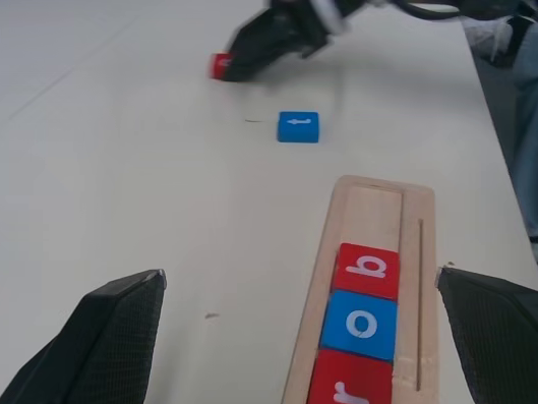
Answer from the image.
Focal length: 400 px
- Would you say the separate blue tile near column 361, row 321 is wider than 0.5 inches? Write 1 for yes and 0 for no.
- 1
- how far away is the pale wooden tray near column 381, row 214 from the separate blue tile near column 361, row 321
- I get 3.2 inches.
